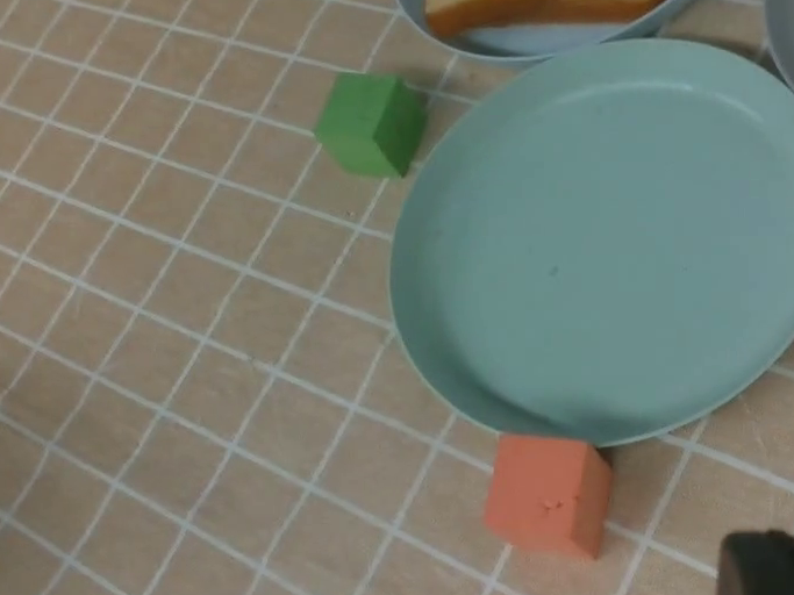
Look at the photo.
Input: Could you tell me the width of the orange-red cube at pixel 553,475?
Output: Approximately 1.7 in.
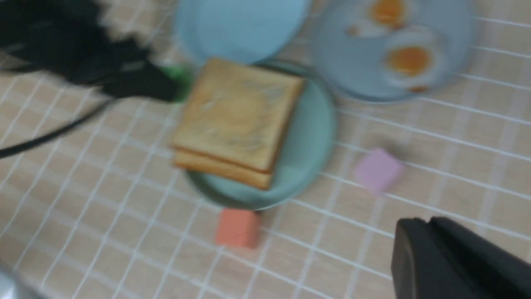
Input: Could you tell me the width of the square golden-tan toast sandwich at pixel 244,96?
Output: Approximately 4.5 in.
